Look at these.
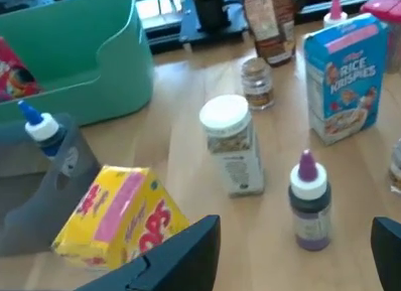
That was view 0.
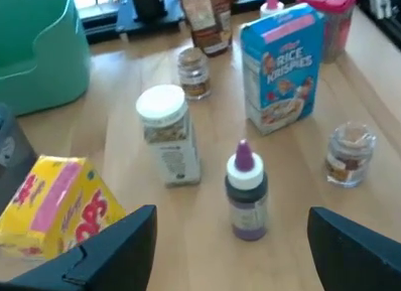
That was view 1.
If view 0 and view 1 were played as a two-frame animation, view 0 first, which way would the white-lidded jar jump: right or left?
left
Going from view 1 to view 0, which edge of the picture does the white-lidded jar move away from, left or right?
left
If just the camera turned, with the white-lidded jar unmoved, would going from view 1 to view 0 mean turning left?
yes
